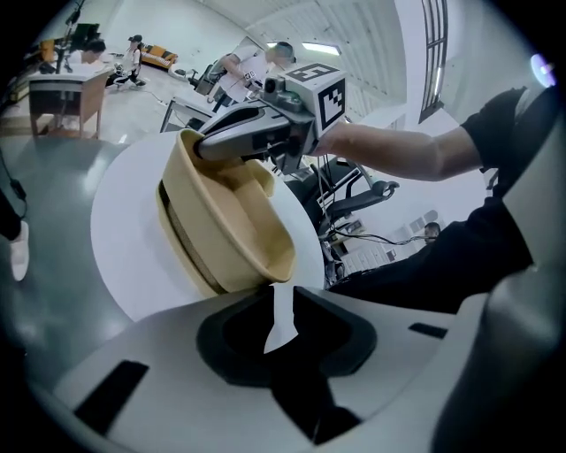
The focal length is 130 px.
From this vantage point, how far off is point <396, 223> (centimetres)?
188.1 centimetres

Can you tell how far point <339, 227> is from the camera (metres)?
2.034 metres

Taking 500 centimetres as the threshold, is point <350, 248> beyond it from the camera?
No

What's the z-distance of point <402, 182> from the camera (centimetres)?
183.1 centimetres

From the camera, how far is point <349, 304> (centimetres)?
7.4 centimetres

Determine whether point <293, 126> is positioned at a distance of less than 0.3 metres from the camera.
Yes

